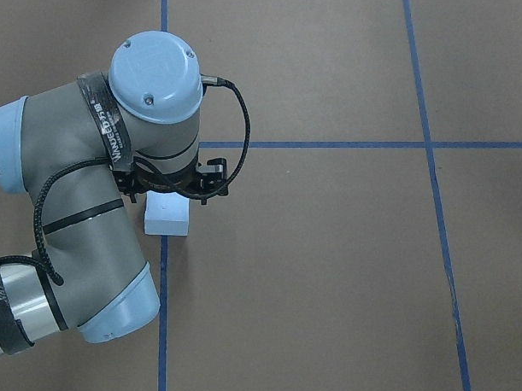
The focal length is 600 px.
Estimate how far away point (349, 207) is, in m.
0.86
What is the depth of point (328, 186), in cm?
88.0
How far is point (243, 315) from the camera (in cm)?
81.0
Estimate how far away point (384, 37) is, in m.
0.97
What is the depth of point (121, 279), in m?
0.50
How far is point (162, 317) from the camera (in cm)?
80.6
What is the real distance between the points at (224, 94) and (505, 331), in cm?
52.1
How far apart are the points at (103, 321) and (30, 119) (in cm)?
17.8
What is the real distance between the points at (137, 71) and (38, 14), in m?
0.58
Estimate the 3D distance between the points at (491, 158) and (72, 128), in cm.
68.8
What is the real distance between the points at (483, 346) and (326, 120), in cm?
38.7
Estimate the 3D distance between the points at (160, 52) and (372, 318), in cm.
50.7
